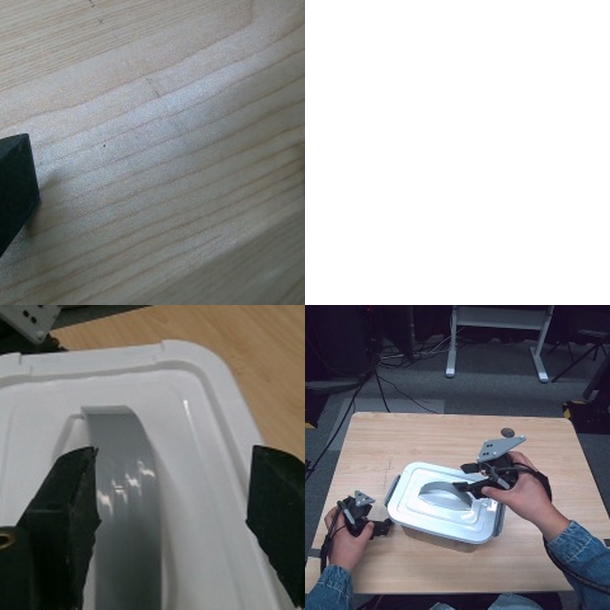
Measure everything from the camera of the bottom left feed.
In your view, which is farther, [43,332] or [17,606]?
[43,332]

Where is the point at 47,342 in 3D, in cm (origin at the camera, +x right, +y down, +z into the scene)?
(-9.6, -10.5, 32.1)

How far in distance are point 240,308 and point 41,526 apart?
1.586 ft

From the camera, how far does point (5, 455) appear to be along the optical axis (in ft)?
0.774

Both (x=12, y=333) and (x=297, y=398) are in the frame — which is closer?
(x=12, y=333)

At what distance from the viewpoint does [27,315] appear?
272 mm

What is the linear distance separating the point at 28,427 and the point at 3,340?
0.091m

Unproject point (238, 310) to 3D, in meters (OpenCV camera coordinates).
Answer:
(0.115, -0.197, 0.479)

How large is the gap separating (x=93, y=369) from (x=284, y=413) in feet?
0.710

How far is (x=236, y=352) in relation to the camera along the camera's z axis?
432 mm

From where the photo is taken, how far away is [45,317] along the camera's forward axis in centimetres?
28.3

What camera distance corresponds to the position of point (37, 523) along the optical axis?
69mm

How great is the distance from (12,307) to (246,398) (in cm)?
24.7

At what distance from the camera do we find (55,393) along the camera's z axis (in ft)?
0.814

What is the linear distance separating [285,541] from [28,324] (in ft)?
0.842

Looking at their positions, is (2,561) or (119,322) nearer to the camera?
(2,561)

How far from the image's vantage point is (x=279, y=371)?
414 millimetres

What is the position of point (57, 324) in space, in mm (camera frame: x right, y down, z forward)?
(-367, -513, 1350)

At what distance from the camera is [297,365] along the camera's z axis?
0.421 meters

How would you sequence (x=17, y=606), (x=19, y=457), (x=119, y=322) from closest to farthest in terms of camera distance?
1. (x=17, y=606)
2. (x=19, y=457)
3. (x=119, y=322)

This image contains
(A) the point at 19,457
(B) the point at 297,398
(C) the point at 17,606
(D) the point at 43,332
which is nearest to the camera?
(C) the point at 17,606

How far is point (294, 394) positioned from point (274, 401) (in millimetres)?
26

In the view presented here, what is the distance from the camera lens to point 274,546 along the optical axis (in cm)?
8.7
